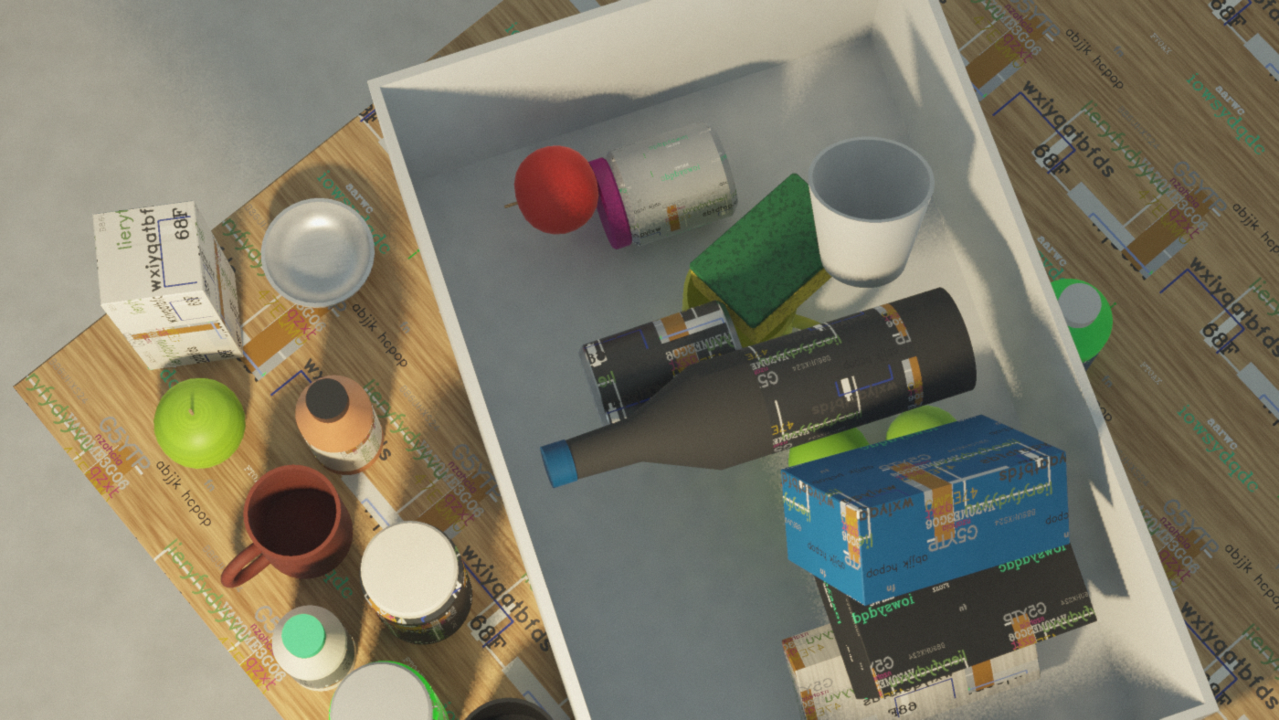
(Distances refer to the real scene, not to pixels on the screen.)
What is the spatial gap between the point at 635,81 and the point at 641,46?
70 millimetres

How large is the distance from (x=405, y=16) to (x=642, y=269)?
1015 mm

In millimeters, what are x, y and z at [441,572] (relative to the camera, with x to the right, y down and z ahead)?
(-139, 149, 1775)

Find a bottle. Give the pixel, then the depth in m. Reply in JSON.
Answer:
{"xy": [340, 425], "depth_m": 1.819}

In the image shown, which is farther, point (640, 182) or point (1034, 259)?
point (640, 182)

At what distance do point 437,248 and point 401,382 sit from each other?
0.109 metres

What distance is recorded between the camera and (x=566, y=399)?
6.355 ft

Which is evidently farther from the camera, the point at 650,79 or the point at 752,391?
the point at 650,79

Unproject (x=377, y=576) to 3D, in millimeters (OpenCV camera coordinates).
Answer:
(-184, 152, 1774)

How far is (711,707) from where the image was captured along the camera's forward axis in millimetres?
1879

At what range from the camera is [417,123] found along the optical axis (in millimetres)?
1863

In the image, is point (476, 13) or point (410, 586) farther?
point (476, 13)

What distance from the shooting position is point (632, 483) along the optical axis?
1921mm

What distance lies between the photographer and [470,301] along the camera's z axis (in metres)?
1.956

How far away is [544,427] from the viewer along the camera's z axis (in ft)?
6.338

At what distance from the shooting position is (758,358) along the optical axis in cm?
172.7

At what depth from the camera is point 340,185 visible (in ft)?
6.506

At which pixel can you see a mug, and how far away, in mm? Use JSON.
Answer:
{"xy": [292, 526], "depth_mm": 1912}

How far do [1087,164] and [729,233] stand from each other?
330 mm
